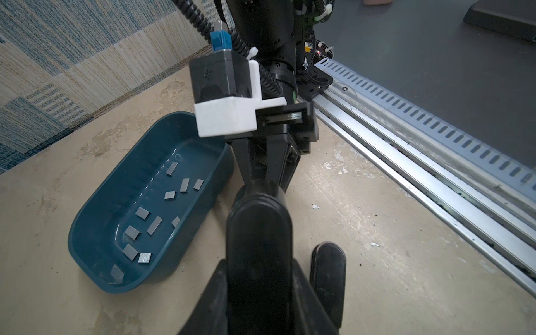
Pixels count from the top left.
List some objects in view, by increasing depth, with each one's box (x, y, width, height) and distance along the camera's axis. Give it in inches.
small gray tile: [138, 253, 14, 11]; 11.0 in
small gray tile: [123, 244, 15, 17]; 11.3 in
small gray tile: [125, 225, 14, 15]; 12.0 in
blue plastic bin: [68, 112, 166, 181]; 12.2 in

